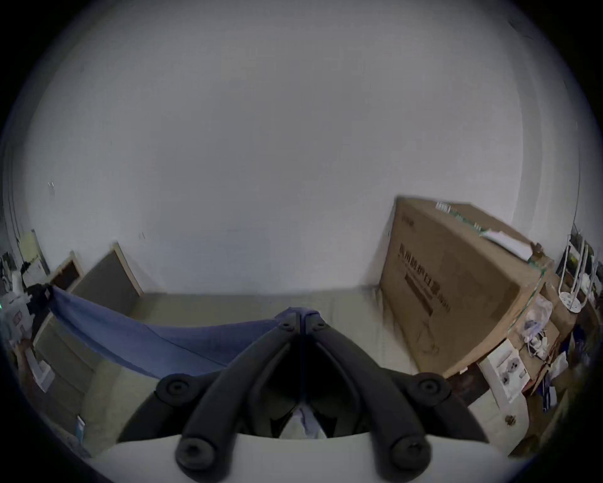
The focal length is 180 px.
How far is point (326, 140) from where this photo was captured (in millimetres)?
573

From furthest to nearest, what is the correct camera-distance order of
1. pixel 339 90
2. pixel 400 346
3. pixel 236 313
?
pixel 236 313 > pixel 400 346 > pixel 339 90

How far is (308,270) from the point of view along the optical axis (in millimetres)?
834

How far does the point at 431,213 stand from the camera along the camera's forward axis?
0.517 metres

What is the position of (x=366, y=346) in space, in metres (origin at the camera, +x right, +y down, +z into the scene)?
(0.256, 0.406, 0.591)

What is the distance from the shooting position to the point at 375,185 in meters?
0.658

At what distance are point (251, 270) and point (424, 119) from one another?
1035 mm

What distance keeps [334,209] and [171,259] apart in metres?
0.831

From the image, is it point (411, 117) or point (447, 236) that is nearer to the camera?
point (447, 236)

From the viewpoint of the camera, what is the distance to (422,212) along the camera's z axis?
530 mm

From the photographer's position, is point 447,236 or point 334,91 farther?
point 334,91

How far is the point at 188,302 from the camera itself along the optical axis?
2.639 feet

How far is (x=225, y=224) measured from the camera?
699mm

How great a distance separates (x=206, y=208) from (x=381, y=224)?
0.756 meters

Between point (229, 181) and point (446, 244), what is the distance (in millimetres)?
771

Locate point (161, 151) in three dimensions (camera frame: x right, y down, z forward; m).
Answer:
(-0.576, -0.373, 0.525)

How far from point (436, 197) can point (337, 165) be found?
0.525 metres

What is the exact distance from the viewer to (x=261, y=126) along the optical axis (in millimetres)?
536

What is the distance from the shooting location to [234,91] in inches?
18.12

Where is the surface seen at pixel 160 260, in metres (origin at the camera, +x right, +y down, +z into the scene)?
(-0.751, 0.101, 0.761)

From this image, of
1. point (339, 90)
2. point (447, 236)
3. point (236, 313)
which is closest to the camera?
point (447, 236)

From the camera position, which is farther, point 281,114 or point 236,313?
point 236,313

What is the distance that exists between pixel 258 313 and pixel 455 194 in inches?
45.28
